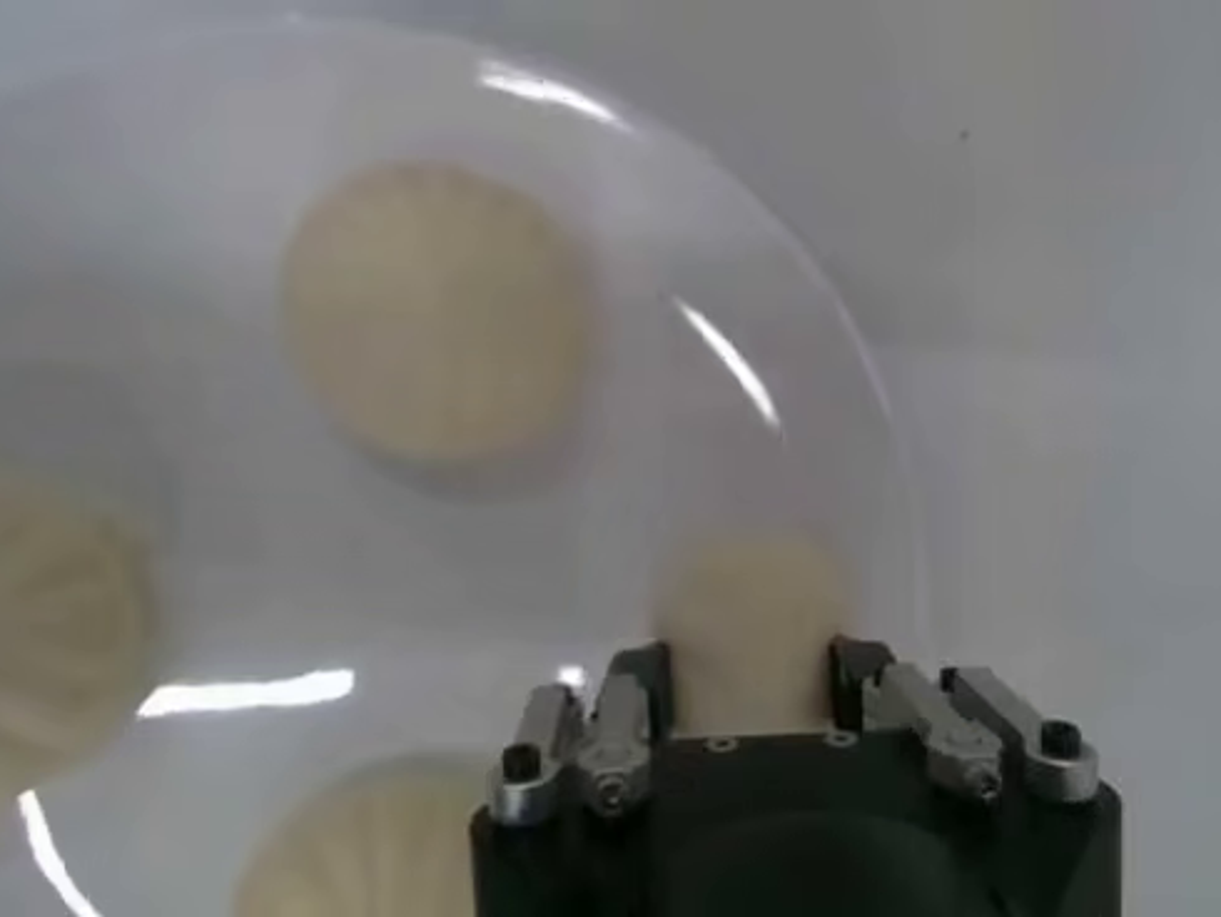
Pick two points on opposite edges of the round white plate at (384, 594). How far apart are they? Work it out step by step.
Real size: about 24.9 cm
Opposite edges: (31, 468), (898, 468)
Apparent size = 898 - 31 = 867 px
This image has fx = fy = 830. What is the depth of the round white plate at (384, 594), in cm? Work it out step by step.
Distance from the camera = focal length * real size / apparent size = 830 * 24.9 / 867 = 23.8 cm
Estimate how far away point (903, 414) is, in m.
0.291
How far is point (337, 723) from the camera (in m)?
0.227
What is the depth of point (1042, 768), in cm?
15.2
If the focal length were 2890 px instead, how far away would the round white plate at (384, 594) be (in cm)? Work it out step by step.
Distance from the camera = focal length * real size / apparent size = 2890 * 24.9 / 867 = 83.0 cm
